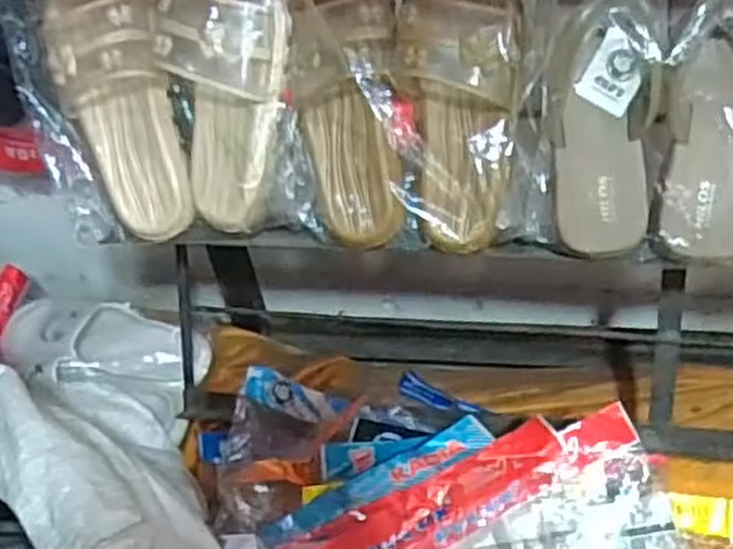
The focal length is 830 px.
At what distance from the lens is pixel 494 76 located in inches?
24.87

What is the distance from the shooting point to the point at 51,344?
3.502 ft

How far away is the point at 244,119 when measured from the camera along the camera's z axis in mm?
682

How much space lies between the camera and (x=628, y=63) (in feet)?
2.039

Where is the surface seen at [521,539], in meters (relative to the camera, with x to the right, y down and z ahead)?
(0.145, 0.245, 0.738)

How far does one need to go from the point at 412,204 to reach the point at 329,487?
29.2 centimetres

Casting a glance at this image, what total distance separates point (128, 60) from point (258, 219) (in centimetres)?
15.3

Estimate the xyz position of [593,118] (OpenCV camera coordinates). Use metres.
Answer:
(0.173, -0.115, 0.634)

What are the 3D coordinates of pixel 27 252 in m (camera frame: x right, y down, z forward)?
(-0.476, -0.026, 1.235)

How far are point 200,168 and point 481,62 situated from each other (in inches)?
9.76

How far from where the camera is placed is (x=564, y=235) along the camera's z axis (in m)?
0.653

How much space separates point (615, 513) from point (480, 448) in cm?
13.5

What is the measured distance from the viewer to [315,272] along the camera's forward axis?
3.875 feet

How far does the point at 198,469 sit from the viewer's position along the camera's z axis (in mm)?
953

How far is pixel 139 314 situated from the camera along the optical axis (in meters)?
1.083

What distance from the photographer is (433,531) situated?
0.739 meters

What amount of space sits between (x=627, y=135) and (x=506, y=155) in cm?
9.1

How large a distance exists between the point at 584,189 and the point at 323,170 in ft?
0.693
